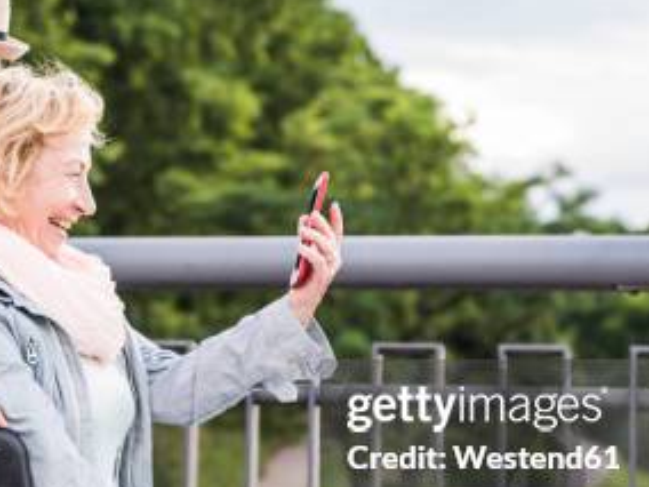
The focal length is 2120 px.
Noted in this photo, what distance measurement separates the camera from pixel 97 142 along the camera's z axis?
3.69m

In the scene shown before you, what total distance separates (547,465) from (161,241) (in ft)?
2.82

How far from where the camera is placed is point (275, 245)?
406 centimetres

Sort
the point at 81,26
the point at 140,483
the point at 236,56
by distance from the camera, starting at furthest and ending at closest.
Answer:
the point at 236,56 > the point at 81,26 > the point at 140,483

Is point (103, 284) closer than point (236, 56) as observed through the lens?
Yes

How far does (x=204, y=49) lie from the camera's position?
30633 millimetres

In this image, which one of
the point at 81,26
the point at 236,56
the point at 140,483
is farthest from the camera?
the point at 236,56

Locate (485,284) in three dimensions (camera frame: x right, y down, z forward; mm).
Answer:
(307, 79, 4069)

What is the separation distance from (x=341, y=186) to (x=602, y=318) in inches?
176

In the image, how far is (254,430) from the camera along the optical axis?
413 cm

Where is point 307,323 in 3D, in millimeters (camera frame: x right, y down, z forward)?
(-29, 137, 3632)

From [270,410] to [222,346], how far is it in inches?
30.5

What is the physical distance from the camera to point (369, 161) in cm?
2801

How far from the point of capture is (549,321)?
22539mm

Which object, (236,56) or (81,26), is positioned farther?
(236,56)

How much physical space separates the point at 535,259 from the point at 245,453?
683 millimetres

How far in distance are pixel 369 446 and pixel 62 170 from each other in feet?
3.08

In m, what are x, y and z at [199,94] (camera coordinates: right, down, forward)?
(-1.64, -1.96, 27.97)

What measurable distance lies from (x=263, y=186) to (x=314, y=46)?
11.9 metres

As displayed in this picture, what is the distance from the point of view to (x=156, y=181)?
2746 cm

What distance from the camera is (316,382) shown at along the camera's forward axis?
4089 mm

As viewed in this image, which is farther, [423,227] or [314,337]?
[423,227]

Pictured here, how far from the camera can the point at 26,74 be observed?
11.7ft
